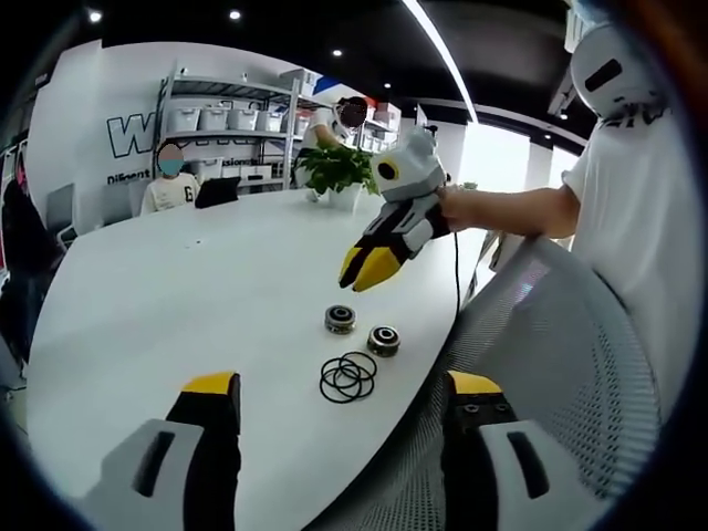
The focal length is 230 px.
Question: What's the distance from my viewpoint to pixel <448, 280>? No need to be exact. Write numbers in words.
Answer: Forty-nine centimetres

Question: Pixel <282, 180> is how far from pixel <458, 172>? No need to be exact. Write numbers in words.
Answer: Four hundred thirty-seven centimetres

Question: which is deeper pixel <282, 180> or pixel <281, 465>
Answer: Pixel <282, 180>

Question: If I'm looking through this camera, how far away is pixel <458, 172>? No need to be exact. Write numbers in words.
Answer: Four hundred eighty-nine centimetres

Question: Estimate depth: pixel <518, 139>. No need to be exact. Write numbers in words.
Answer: Three hundred eighty-seven centimetres

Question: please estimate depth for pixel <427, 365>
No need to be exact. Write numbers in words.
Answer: Twenty-six centimetres

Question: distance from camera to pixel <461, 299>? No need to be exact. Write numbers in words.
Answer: Forty-two centimetres

